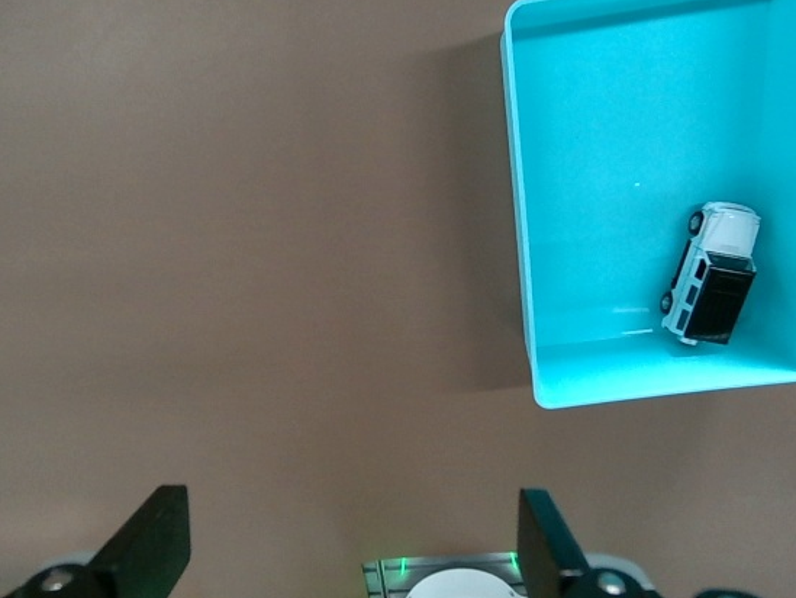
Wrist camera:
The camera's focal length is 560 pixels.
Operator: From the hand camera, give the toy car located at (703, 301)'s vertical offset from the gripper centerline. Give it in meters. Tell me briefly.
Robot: 0.018 m up in the wrist view.
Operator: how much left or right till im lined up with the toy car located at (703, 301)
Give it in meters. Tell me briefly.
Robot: About 0.286 m to the right, I think.
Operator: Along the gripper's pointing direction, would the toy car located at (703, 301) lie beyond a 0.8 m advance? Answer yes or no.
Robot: No
